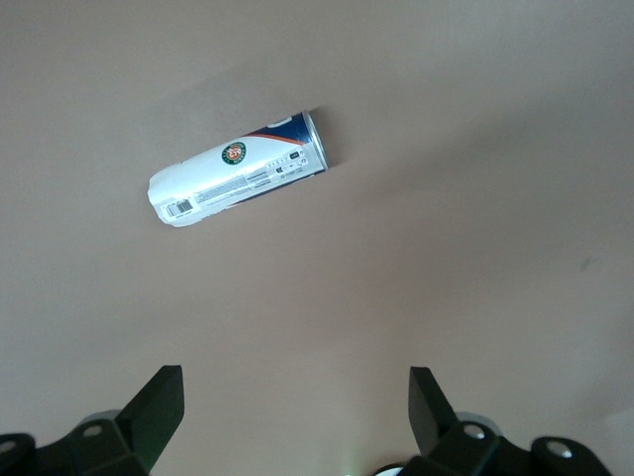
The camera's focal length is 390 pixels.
Looking through the camera, the surface at (x=191, y=297) is about 0.56m away.
The distance between the lens and the surface at (x=620, y=404) is 0.62m.
Looking through the camera, the surface at (x=12, y=273) is about 0.55m away.
The image puts the surface at (x=73, y=119) at a depth of 0.48m.
